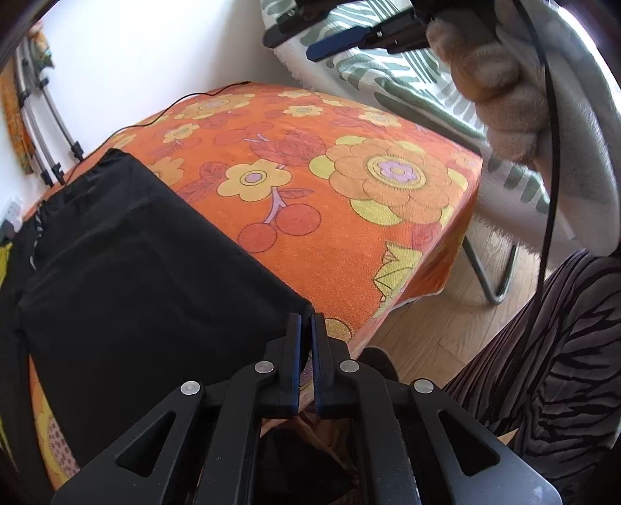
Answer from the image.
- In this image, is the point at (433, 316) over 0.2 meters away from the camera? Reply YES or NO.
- YES.
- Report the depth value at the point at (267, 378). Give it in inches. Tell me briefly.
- The distance from the camera to the point at (267, 378) is 2.8 inches.
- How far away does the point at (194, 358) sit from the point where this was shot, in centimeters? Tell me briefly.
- Measured from the camera, the point at (194, 358) is 11.7 centimeters away.
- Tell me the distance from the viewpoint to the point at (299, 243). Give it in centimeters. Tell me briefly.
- The distance between the lens and the point at (299, 243) is 16.8 centimeters.
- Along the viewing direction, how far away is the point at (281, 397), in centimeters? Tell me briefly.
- Along the camera's viewing axis, the point at (281, 397) is 6.6 centimeters out.
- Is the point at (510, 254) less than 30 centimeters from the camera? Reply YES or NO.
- NO.
